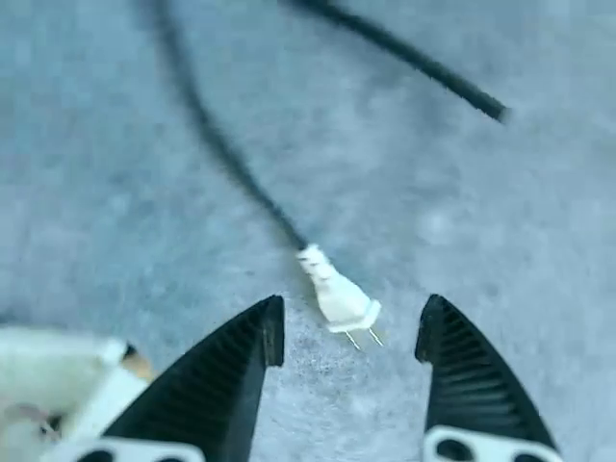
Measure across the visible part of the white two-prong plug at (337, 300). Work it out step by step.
Real size ≈ 2.0 cm
Edges: (324, 315), (354, 283)
Size in the image = √((354 - 324)² + (315 - 283)²) = 44 px
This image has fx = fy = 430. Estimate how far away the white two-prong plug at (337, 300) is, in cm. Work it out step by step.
Distance from the camera = focal length · real size / size in the image = 430 · 2.0 / 44 = 19.5 cm
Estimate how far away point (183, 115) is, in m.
0.155
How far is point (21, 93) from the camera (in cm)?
15.0
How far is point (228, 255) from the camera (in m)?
0.177
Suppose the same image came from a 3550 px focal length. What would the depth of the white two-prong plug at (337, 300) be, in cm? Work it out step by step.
Distance from the camera = focal length · real size / size in the image = 3550 · 2.0 / 44 = 161.4 cm
